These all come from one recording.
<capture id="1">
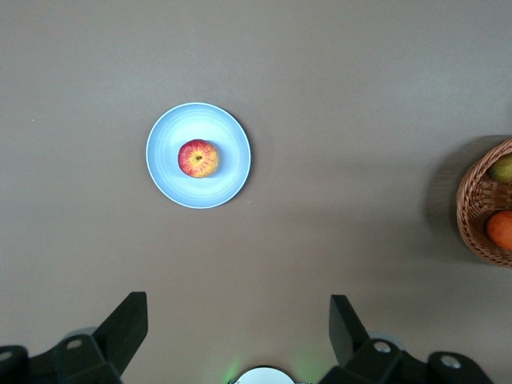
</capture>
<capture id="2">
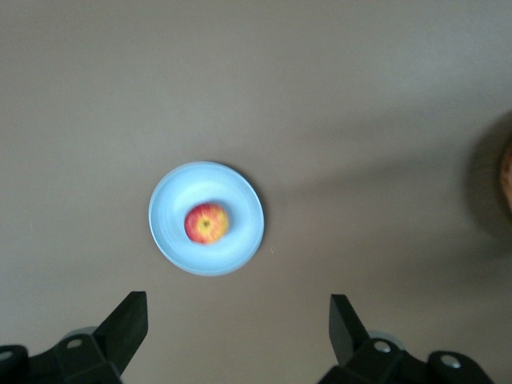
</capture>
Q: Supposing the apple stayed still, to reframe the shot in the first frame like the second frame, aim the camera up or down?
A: up
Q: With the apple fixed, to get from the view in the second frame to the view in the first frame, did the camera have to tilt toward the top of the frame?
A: no
